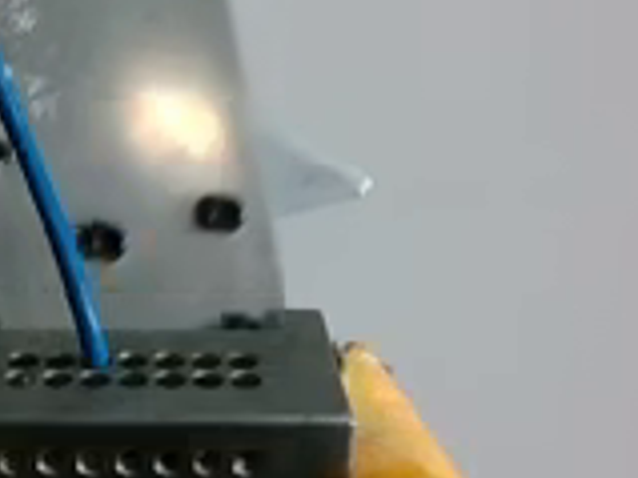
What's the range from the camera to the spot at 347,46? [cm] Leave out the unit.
32.1
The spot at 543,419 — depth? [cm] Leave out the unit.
36.5
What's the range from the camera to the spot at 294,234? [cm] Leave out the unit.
32.1
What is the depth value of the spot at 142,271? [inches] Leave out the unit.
11.0
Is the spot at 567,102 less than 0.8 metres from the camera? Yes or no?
Yes.
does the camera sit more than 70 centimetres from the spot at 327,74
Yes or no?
No.
